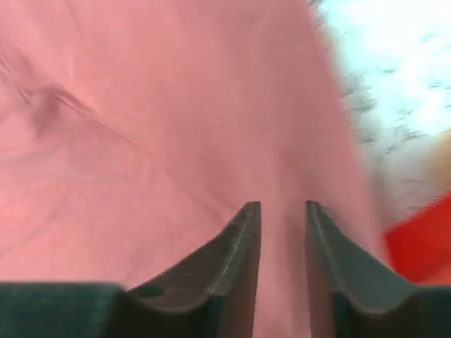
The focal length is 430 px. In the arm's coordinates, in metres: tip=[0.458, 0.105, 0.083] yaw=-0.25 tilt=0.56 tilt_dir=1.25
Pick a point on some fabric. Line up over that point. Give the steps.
Fabric: pixel (135, 84)
Where the gripper would land: (278, 154)
Error right in the picture: about -0.067 m
Error up in the picture: about 0.033 m
Picture right, in the arm's axes = (cos(yaw), sin(yaw)) = (cos(-0.25), sin(-0.25)) = (0.969, -0.247)
Picture up, in the arm's axes = (-sin(yaw), cos(yaw)) = (0.247, 0.969)
Move = error right * picture right + error up * picture up = -0.067 * (0.969, -0.247) + 0.033 * (0.247, 0.969) = (-0.057, 0.049) m
Target = tip + move = (0.458, 0.105) + (-0.057, 0.049) = (0.401, 0.154) m
Length of the move = sqrt((-0.057)^2 + 0.049^2) = 0.075 m
Lined up before moving (within 0.02 m)? 0.075 >= 0.02, so no
